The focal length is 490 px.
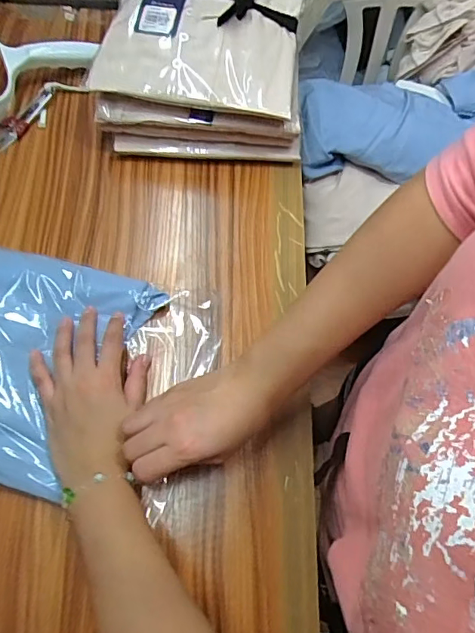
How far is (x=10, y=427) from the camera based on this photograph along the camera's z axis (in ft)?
1.35

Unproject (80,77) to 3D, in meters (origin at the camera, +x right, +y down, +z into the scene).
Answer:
(-0.190, -0.289, 0.586)

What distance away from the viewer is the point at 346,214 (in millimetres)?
799

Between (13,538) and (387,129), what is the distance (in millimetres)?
751

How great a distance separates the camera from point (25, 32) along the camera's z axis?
2.050 ft

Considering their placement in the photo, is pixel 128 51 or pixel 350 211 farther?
pixel 350 211

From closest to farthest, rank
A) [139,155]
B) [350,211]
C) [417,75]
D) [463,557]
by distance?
[463,557]
[139,155]
[350,211]
[417,75]

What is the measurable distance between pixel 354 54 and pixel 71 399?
926 millimetres

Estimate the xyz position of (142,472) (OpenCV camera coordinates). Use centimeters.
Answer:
(-7.0, 11.4, 36.4)

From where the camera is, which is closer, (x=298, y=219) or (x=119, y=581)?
(x=119, y=581)

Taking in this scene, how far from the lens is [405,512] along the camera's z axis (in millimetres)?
206

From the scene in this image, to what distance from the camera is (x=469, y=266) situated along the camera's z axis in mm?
234

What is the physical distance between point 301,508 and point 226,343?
16.1 centimetres

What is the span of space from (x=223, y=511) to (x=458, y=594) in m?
0.28

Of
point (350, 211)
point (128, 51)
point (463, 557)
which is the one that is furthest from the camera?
point (350, 211)

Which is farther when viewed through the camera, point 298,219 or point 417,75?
point 417,75

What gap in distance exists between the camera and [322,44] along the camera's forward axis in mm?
1444

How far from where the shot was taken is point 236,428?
14.52 inches

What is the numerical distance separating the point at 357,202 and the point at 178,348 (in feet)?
1.52

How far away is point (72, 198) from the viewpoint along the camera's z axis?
0.53 metres

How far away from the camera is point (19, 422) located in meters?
0.41

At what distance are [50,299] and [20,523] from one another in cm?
19.3

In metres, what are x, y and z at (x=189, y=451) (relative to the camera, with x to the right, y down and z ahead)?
(-0.035, 0.097, 0.358)
